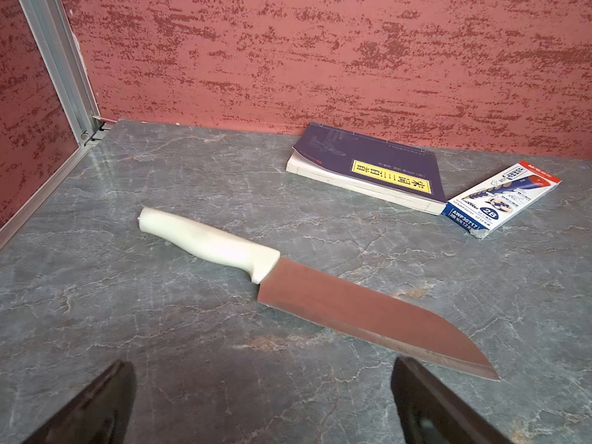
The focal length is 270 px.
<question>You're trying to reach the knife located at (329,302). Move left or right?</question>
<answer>Right</answer>
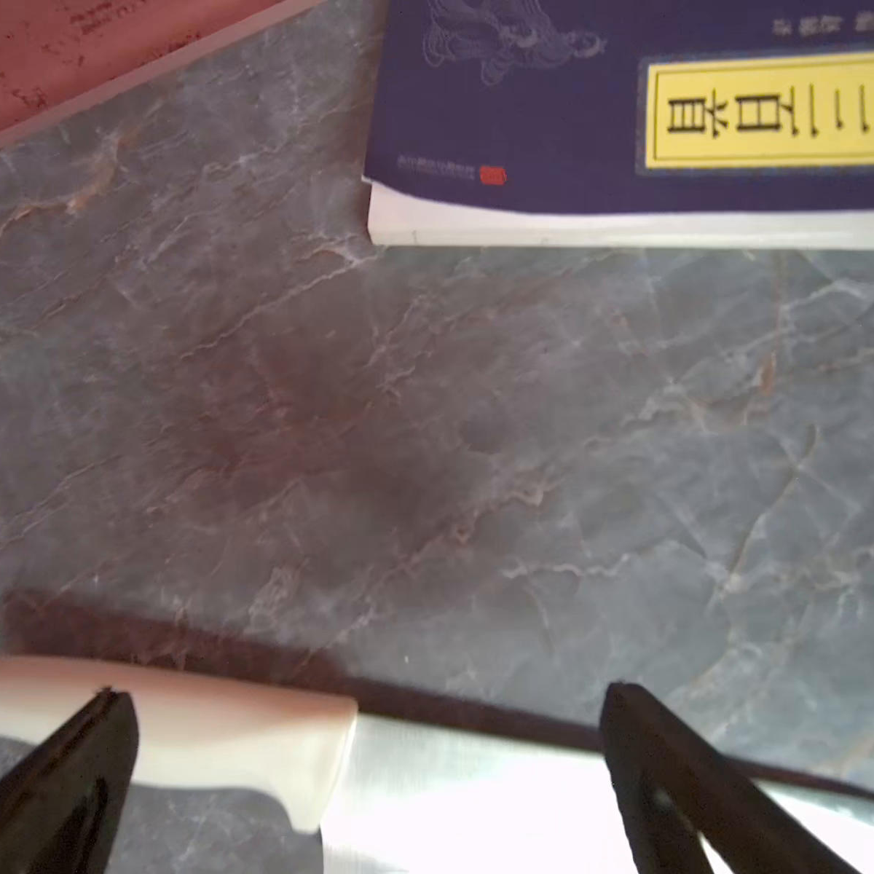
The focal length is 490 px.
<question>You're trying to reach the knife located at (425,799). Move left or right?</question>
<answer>Right</answer>
